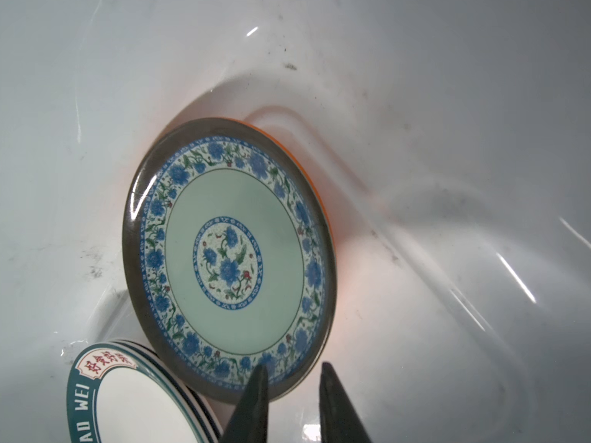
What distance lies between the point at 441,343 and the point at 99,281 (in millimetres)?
249

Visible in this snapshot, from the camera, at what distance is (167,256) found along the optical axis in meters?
0.160

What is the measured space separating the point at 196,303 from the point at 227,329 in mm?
25

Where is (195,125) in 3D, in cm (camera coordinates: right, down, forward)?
(-5.1, -4.5, 13.1)

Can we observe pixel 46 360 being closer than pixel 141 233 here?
No

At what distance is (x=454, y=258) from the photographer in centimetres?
11.3

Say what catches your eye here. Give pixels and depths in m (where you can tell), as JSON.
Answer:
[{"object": "orange plate", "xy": [329, 223]}, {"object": "teal patterned plate", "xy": [230, 255], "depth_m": 0.140}]

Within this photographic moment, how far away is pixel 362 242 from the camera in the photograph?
130 mm

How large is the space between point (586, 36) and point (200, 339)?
20.7cm

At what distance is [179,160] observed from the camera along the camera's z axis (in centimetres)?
14.2

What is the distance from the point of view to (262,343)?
13.6cm

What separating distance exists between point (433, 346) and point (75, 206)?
0.266 m

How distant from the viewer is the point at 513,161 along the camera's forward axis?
98 millimetres

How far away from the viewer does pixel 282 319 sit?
12.8 cm

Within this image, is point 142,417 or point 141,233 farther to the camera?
point 142,417

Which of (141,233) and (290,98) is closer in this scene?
(290,98)

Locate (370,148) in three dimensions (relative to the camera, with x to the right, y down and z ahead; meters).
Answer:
(0.035, -0.031, 0.121)

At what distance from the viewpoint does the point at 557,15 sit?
0.088 meters
